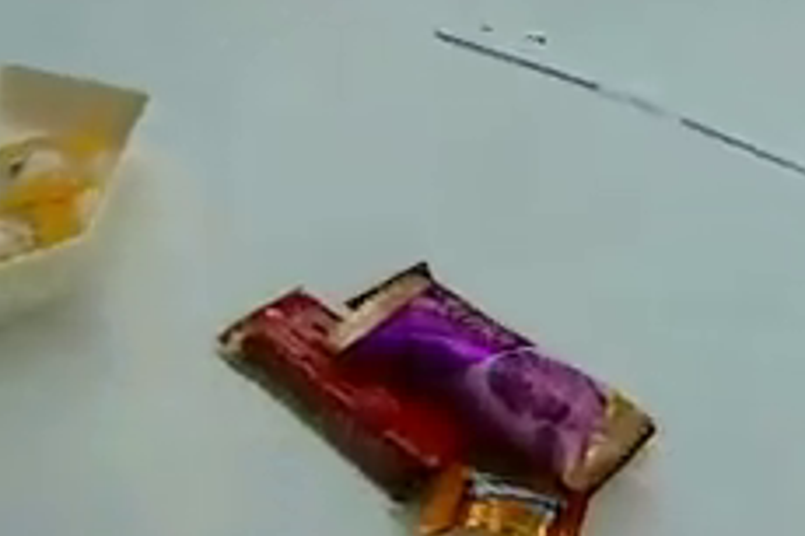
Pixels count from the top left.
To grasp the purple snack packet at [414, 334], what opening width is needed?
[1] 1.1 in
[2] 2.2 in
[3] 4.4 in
[1] 1.1 in
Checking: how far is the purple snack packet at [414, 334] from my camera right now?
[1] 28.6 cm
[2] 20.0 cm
[2] 20.0 cm
